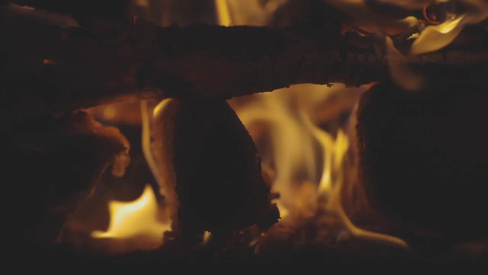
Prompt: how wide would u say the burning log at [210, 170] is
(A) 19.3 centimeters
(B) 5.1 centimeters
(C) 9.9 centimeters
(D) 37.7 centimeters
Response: (C) 9.9 centimeters

